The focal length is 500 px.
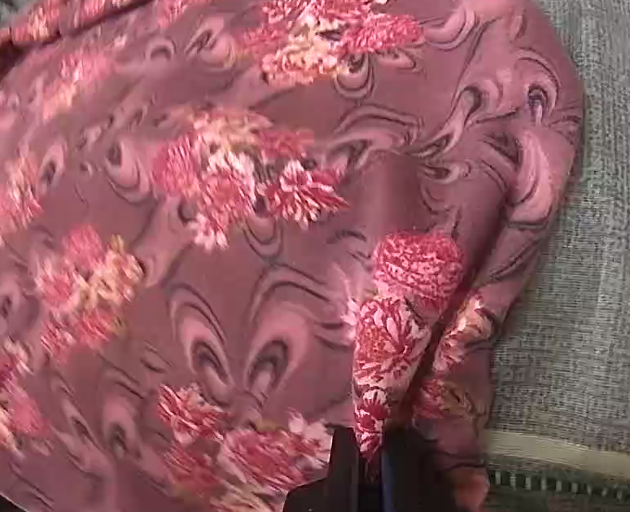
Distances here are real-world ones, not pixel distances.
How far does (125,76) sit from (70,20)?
0.132 m

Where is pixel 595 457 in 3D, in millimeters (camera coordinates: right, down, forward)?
(66, 47, 99)

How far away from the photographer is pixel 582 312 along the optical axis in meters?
0.107

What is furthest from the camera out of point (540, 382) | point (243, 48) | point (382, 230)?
point (243, 48)

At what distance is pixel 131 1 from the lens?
262 mm

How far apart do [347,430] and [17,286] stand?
0.577 ft

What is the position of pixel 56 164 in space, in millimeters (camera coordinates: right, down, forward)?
(-122, -45, 212)

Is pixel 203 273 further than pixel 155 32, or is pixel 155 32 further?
pixel 155 32

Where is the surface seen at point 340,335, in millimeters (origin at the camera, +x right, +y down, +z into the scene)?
(7, 21, 132)

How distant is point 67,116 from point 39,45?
0.482 feet

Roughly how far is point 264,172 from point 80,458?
0.131 meters

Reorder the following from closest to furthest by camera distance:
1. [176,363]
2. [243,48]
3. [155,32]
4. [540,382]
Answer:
1. [540,382]
2. [176,363]
3. [243,48]
4. [155,32]

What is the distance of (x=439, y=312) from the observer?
0.115m

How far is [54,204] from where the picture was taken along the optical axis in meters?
0.205

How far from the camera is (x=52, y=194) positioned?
0.681 ft

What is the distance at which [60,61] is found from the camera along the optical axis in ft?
0.897

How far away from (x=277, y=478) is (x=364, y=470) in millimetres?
43

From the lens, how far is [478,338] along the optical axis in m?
0.115

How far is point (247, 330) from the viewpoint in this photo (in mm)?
146

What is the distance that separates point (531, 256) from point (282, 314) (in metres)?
0.070

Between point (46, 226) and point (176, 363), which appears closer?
point (176, 363)

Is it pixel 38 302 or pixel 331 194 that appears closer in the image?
pixel 331 194

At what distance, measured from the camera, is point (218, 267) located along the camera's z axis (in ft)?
0.506
